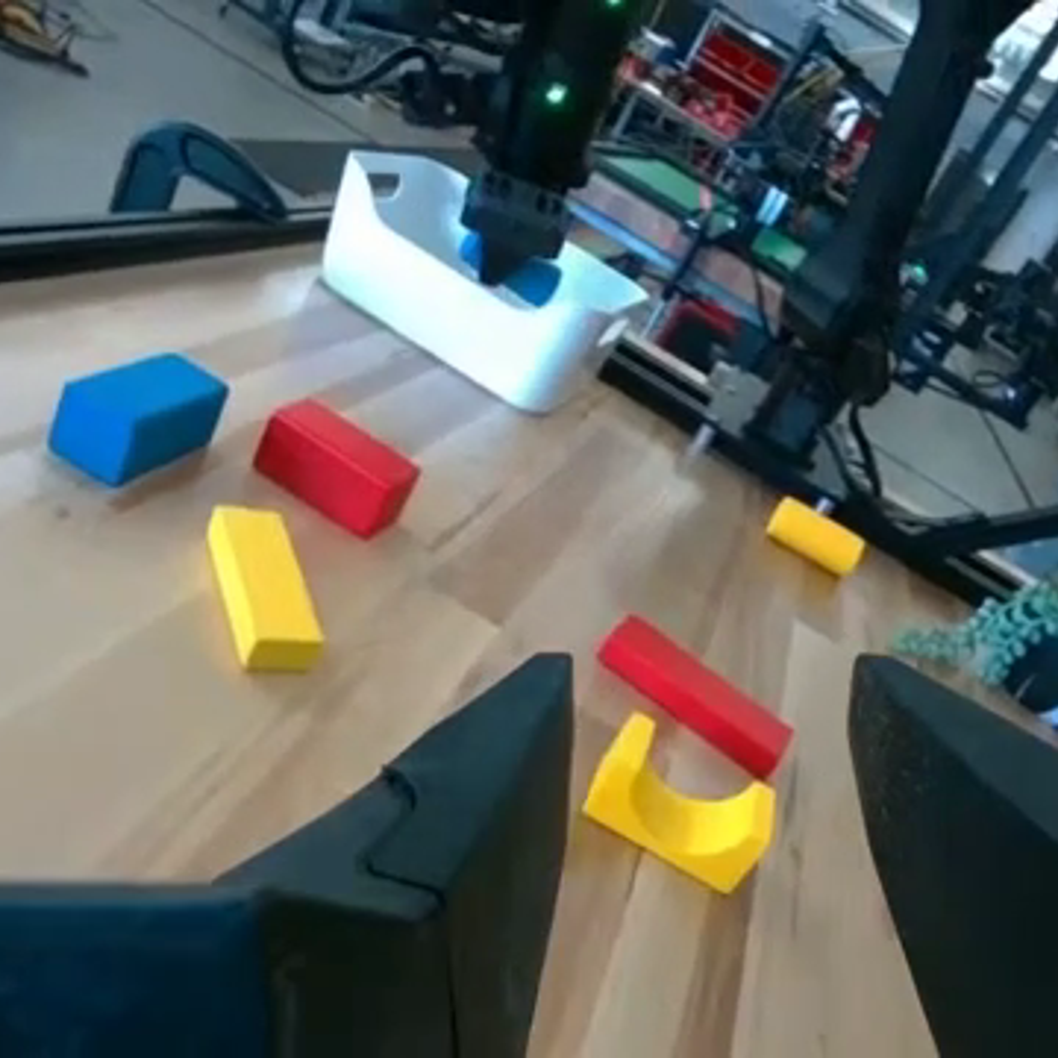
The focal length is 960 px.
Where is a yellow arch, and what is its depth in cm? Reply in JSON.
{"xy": [709, 836], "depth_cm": 34.2}
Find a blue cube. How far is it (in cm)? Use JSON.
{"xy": [136, 415], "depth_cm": 34.6}
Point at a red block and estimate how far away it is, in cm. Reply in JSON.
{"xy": [645, 659], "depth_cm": 41.8}
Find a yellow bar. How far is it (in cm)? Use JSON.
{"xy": [254, 553], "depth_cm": 34.1}
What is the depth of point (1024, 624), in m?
0.62
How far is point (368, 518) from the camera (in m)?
0.40
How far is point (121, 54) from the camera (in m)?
3.84
